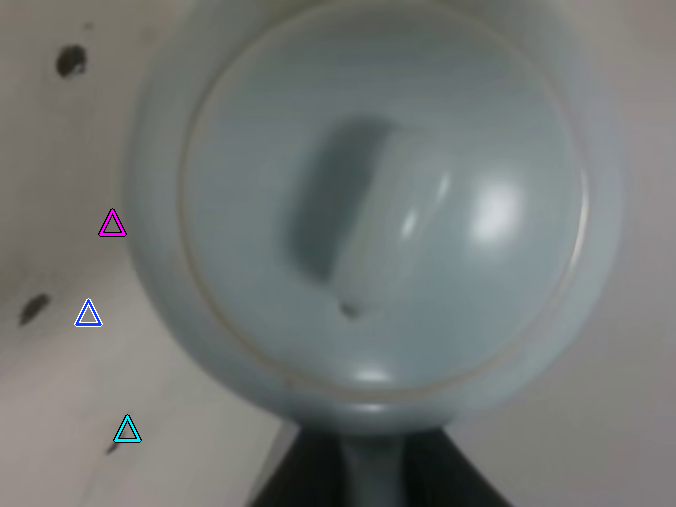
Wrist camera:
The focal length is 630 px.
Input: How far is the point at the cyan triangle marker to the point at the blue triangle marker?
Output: approximately 9.4 cm
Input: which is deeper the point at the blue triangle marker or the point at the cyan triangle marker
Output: the point at the cyan triangle marker
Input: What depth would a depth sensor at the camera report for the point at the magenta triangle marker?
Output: approximately 22.1 cm
